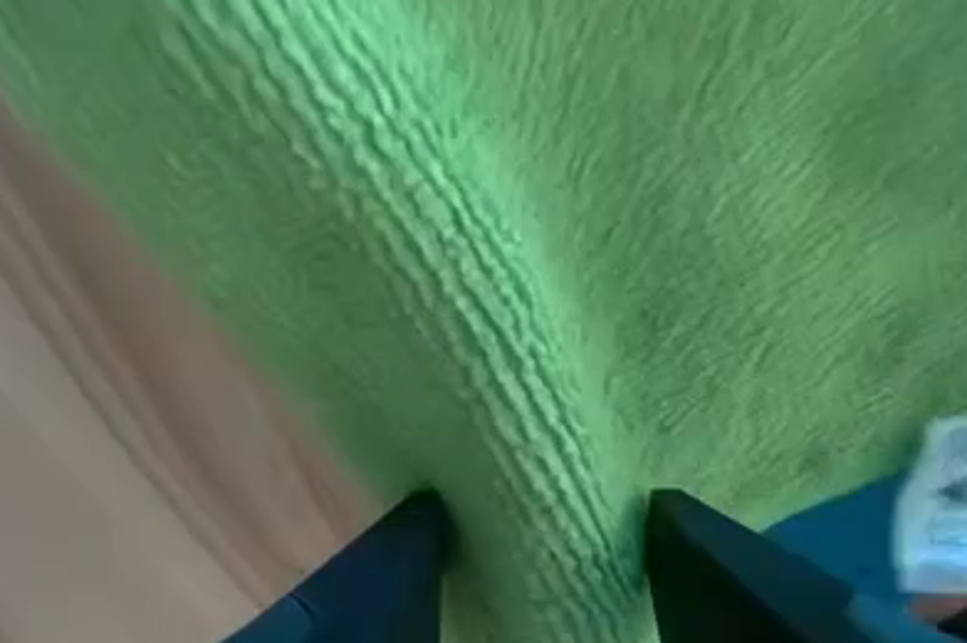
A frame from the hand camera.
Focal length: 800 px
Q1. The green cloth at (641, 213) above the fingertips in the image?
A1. Yes.

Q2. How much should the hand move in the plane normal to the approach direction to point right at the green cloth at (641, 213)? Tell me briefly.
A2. Shift 26 millimetres to the right and 31 millimetres up.

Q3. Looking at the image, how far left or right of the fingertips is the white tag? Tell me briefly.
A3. Something like 112 millimetres to the right.

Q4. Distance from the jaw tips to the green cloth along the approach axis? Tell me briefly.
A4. Roughly 75 millimetres.

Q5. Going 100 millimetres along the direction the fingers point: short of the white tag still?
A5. No

